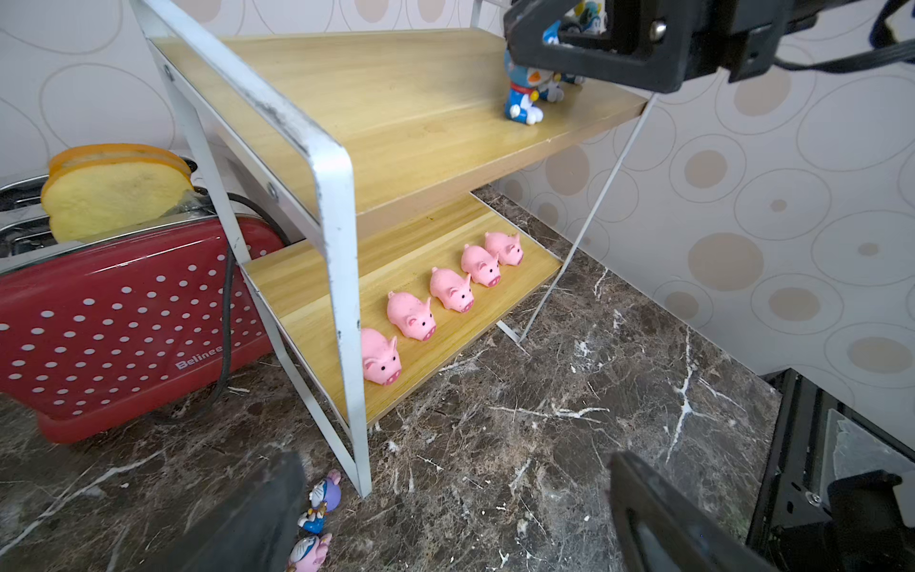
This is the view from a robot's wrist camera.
<question>If a robot asked for the rightmost of the red polka-dot toaster and the blue figurine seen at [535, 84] picked the red polka-dot toaster, did it make a mistake?</question>
<answer>yes</answer>
<question>A horizontal scan of the image sees the blue figurine before the red polka-dot toaster. At which edge, right or left, does the scan finish?</question>
<answer>left</answer>
<question>Suppose the image is rotated 180 degrees. Which of the blue figurine or the red polka-dot toaster would end up nearer the bottom edge?</question>
<answer>the blue figurine</answer>
<question>If the image is read out row by row starting from the top, is the blue figurine reached before the red polka-dot toaster?</question>
<answer>yes</answer>
